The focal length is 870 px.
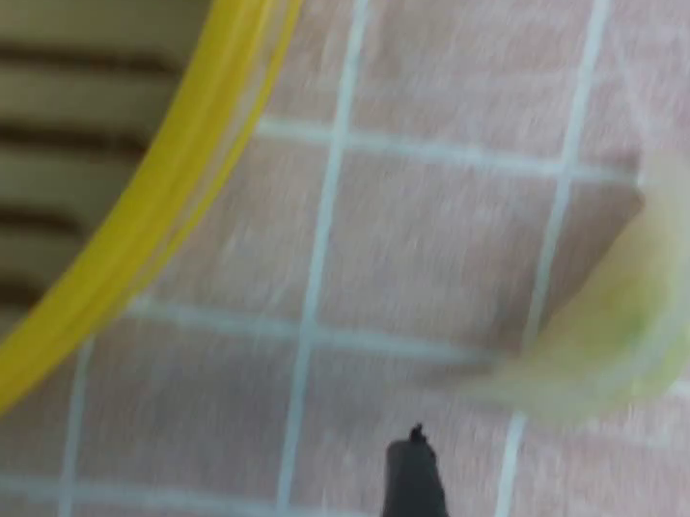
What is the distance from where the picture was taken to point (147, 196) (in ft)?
0.428

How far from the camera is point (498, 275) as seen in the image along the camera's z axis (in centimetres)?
19.9

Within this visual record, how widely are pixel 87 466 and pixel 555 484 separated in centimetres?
10.9

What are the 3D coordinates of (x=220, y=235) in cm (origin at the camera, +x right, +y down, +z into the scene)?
(-2.8, -0.5, 19.7)

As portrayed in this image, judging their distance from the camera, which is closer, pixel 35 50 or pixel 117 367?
pixel 35 50

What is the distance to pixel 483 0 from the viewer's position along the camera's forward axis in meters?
0.194

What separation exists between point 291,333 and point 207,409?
0.027 metres

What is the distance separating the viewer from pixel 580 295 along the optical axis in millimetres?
198

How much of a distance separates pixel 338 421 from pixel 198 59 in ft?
0.331

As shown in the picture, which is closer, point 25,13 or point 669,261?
point 25,13

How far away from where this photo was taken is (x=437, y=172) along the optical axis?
19.7 centimetres

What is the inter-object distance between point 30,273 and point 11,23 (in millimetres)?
49

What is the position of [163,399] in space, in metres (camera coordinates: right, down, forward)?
(-0.042, 0.033, 0.200)

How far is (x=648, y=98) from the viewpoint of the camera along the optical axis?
0.197 m

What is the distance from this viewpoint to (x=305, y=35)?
0.634 feet

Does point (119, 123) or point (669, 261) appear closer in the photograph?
point (119, 123)

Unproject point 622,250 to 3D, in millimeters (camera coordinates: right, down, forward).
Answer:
(61, -2, 199)

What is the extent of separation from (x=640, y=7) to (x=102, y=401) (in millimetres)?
147

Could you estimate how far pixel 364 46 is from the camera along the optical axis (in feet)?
0.636

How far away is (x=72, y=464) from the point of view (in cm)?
20.1

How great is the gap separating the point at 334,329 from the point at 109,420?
0.057 meters
